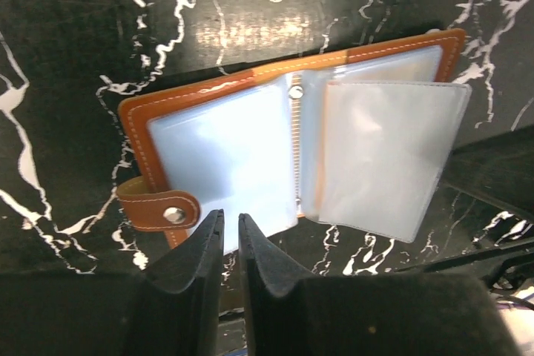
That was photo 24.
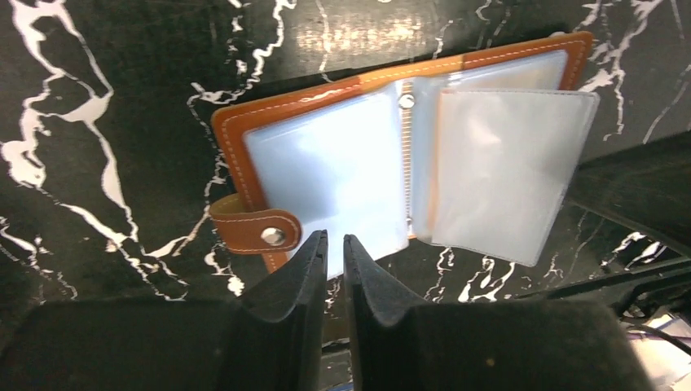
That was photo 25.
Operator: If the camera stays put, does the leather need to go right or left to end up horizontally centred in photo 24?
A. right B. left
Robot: A. right
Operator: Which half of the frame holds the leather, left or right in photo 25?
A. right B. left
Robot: B. left
